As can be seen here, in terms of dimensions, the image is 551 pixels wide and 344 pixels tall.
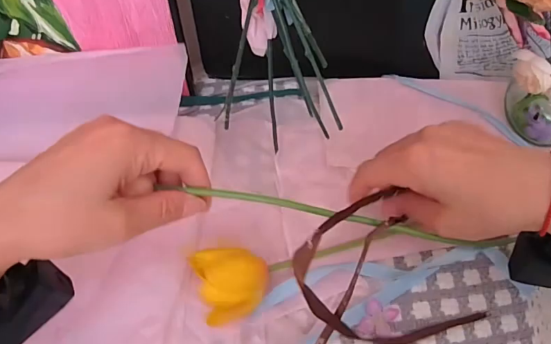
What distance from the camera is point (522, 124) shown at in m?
0.344

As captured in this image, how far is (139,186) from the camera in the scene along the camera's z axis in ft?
0.705

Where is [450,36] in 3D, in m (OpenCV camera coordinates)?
(0.165, -0.130, 0.367)

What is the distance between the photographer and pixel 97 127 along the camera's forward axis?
197mm

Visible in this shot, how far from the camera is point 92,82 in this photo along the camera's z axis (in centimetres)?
35.0

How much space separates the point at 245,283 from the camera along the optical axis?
253mm

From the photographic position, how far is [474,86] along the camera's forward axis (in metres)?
0.394

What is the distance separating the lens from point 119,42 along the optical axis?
35.4cm

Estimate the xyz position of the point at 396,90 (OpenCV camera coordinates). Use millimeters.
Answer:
(111, -76, 378)

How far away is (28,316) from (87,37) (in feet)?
0.834

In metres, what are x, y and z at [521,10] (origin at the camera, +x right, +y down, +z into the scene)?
(0.180, -0.122, 0.261)

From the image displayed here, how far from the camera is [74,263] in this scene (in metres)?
0.275

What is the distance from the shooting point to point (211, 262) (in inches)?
10.13
